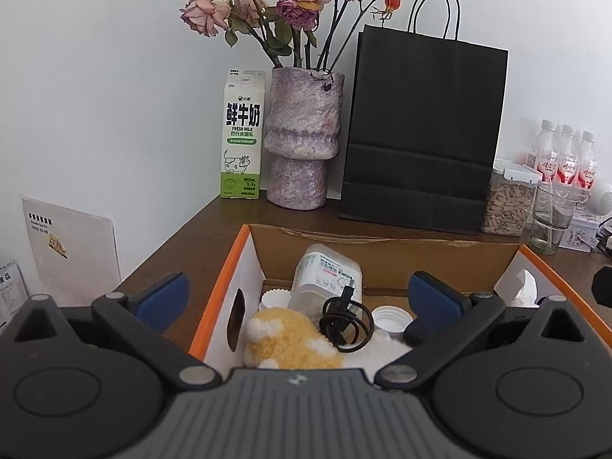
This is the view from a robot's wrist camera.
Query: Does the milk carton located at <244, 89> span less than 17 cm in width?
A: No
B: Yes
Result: B
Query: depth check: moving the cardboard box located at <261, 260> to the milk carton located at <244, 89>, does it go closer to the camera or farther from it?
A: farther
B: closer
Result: A
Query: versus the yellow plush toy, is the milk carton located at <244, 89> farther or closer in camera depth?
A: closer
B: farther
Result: B
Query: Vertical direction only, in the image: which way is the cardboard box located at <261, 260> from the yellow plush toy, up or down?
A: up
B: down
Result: A
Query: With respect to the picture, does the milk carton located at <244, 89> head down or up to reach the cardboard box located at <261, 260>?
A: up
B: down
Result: B
